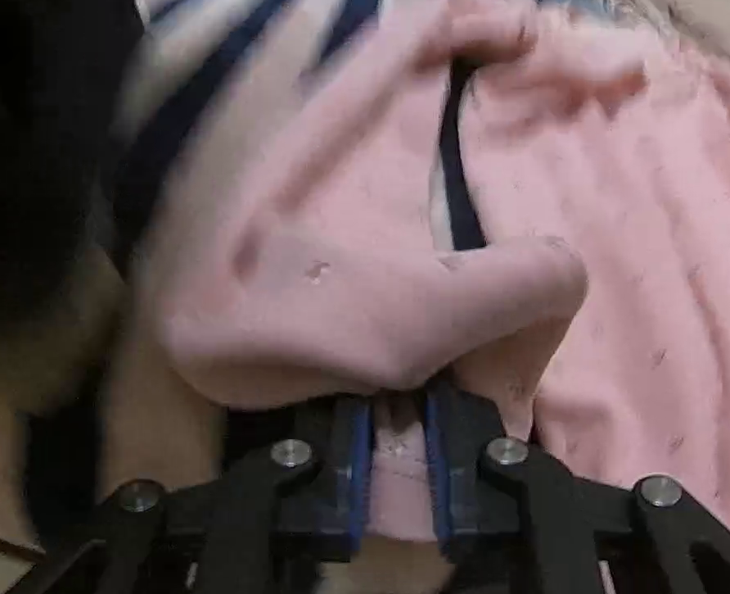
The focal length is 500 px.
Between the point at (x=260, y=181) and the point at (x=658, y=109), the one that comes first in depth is the point at (x=260, y=181).
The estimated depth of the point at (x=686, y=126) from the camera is 26.6 cm.
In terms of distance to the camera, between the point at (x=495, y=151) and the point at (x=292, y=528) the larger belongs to the point at (x=495, y=151).
